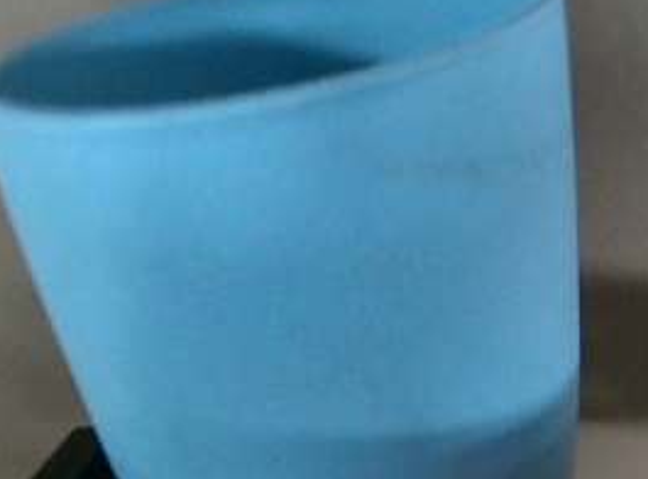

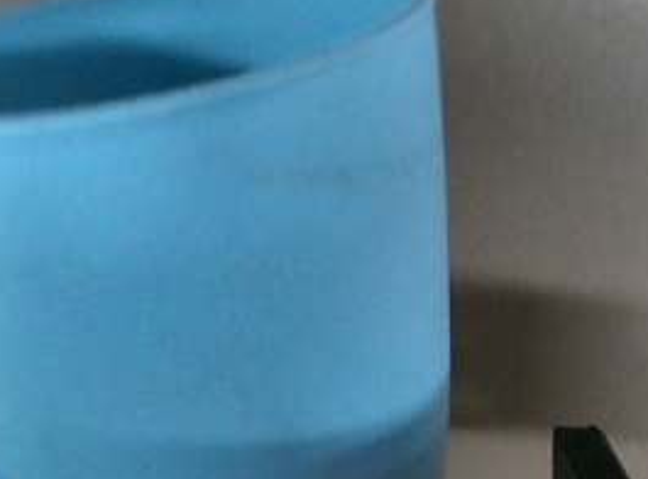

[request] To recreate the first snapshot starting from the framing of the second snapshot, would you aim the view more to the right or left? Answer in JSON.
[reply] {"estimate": "left"}
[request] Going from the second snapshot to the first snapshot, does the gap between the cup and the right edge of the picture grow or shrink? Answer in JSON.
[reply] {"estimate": "shrink"}
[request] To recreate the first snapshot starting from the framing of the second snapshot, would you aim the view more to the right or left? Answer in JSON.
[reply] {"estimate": "left"}
